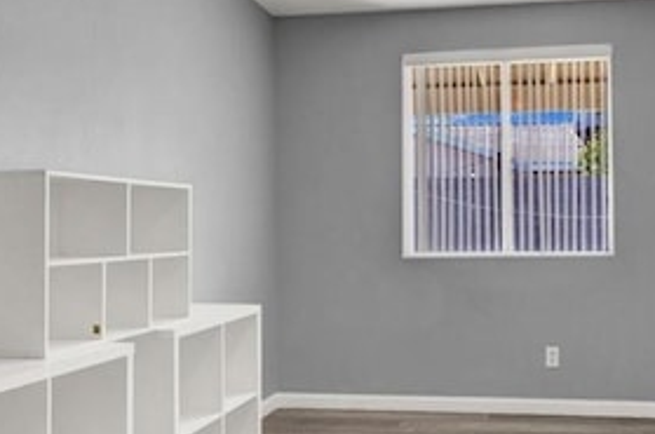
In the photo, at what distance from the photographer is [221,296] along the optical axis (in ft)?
16.1

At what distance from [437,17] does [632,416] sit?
264 centimetres

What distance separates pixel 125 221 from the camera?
314 cm

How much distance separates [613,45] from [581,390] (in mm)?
2051

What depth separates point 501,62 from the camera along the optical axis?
571 cm

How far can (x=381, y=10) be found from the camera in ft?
19.0

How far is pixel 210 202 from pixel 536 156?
82.7 inches

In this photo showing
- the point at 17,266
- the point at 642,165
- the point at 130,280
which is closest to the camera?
the point at 17,266

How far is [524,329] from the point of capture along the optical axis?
5602 mm

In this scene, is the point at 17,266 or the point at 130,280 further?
the point at 130,280

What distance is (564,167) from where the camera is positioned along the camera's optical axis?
18.6 ft

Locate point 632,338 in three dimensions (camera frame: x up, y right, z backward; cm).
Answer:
(-71, 179, -547)

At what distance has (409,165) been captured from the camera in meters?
5.86

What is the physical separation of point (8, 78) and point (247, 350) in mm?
1733

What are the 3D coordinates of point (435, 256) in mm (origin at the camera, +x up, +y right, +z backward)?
(-243, 665, -5742)

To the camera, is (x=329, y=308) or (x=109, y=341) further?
(x=329, y=308)

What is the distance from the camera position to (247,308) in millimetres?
4133

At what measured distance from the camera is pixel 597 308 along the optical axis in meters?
5.52

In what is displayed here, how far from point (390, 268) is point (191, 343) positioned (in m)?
2.10

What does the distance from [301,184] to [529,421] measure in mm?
1987

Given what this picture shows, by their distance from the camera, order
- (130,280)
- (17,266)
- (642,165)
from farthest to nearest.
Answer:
1. (642,165)
2. (130,280)
3. (17,266)

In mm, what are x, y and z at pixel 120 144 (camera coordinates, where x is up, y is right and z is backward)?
(293, -824, -3798)
